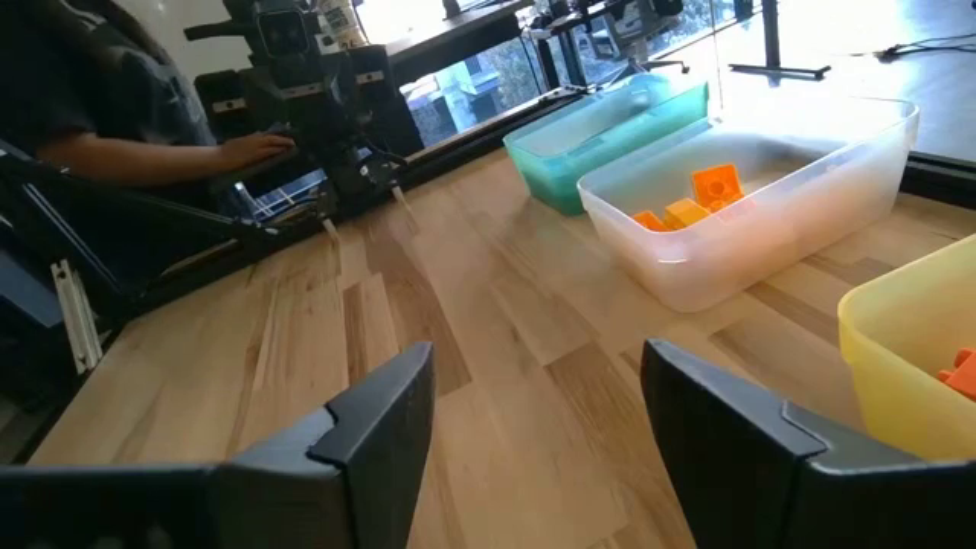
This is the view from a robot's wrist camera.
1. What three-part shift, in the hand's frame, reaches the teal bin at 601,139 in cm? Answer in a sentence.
Head 8.4 centimeters right, 1.4 centimeters up and 37.7 centimeters forward.
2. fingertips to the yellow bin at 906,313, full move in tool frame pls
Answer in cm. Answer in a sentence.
The hand-frame displacement from the fingertips to the yellow bin at 906,313 is 15.9 centimeters right, 3.0 centimeters down and 8.9 centimeters forward.
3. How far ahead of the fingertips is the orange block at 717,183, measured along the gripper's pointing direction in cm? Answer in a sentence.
The orange block at 717,183 is 28.5 centimeters ahead.
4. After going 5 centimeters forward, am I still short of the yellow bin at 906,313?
yes
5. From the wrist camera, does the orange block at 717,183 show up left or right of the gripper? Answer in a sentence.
That's right.
